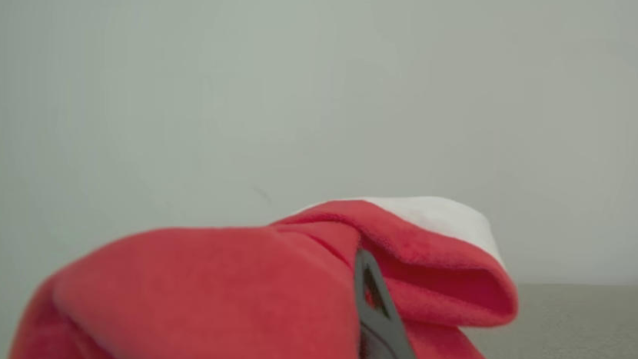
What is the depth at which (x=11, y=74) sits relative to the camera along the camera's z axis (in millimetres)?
550

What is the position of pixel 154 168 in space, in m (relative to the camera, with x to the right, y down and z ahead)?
(-0.251, -0.015, 0.597)

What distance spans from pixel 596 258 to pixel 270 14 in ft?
2.517

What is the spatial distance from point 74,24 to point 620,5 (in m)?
0.817

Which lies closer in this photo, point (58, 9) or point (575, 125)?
point (58, 9)

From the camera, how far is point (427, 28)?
592mm

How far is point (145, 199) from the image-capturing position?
60.5cm

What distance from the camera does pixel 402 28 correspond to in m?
0.591

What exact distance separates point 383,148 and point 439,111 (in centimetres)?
10.9

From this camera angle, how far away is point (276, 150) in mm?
612

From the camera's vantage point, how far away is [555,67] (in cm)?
61.9

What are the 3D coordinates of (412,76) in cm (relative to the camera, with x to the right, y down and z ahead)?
(14.6, -16.0, 60.8)

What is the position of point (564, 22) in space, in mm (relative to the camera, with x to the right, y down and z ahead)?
(389, -250, 602)

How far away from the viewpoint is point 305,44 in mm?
584

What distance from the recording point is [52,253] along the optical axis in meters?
0.605

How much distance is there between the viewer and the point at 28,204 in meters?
0.586

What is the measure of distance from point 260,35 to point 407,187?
328mm

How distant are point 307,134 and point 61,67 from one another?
35.0 centimetres

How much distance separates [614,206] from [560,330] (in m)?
0.431

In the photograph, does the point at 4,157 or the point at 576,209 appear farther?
the point at 576,209
